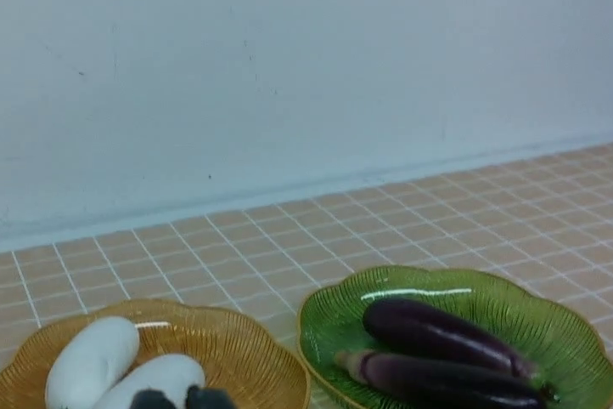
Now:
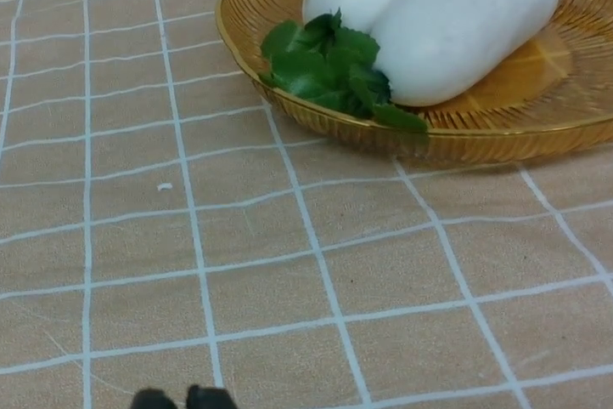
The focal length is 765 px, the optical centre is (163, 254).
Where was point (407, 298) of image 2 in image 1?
out of view
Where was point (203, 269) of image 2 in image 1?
out of view
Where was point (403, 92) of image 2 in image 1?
out of view
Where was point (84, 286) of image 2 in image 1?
out of view
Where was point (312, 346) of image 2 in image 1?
out of view
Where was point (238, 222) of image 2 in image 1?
out of view
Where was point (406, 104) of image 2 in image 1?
out of view
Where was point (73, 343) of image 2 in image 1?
out of view
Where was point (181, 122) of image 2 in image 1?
out of view
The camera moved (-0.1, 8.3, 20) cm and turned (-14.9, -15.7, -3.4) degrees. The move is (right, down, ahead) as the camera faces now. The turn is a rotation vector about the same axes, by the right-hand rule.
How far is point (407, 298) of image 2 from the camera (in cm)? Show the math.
Same point in image 1: out of view, so can't triangulate
Estimated depth ≈ 29.1 cm
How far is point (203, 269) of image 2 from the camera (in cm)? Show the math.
Same point in image 1: out of view, so can't triangulate
Estimated depth ≈ 31.8 cm
